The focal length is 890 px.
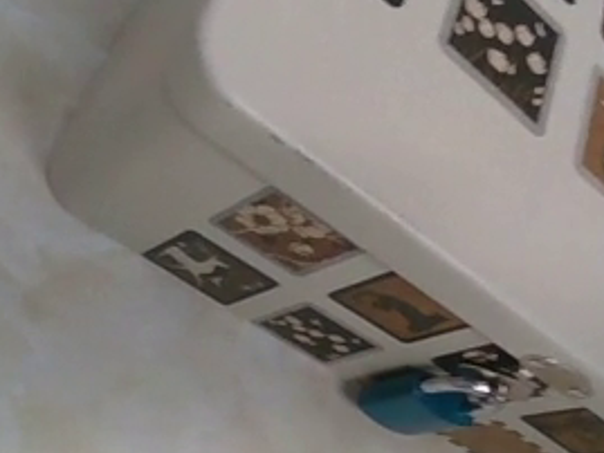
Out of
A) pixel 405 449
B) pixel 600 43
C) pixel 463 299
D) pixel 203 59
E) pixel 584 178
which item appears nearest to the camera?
pixel 203 59

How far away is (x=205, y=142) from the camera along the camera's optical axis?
182 mm

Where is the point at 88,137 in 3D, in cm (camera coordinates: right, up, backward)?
(-5.0, 2.1, -21.0)

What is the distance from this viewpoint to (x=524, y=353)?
0.692ft

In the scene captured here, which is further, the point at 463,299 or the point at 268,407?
the point at 268,407

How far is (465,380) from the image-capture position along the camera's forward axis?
0.773 feet

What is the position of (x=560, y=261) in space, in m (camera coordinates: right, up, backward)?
(0.062, -0.008, -0.211)

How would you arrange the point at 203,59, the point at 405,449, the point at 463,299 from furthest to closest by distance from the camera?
the point at 405,449, the point at 463,299, the point at 203,59

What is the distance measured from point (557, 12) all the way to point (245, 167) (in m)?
0.110

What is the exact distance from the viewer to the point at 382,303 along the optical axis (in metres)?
0.220

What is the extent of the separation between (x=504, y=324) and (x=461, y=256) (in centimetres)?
2.3

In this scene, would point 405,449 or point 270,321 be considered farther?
point 405,449

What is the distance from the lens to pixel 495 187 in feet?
0.667

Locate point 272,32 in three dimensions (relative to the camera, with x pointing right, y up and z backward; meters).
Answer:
(-0.006, 0.038, -0.176)

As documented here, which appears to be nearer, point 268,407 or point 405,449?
point 268,407

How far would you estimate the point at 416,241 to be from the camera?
7.32 inches

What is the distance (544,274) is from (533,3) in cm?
7.5

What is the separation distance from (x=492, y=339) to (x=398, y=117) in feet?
0.197

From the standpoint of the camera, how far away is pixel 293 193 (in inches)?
7.27

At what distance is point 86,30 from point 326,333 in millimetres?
108

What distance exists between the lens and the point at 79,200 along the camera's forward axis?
0.225 m

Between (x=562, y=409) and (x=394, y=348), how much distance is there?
48mm

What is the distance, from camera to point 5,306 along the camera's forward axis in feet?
0.706
